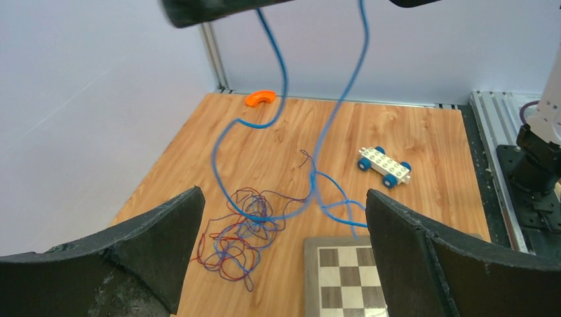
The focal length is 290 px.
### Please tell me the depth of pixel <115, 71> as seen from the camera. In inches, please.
21.8in

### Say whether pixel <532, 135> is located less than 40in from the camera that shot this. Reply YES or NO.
YES

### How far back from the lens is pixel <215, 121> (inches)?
30.7in

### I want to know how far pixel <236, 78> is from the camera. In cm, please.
91.7cm

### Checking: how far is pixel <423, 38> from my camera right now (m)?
0.693m

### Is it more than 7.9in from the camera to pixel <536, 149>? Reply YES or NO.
YES

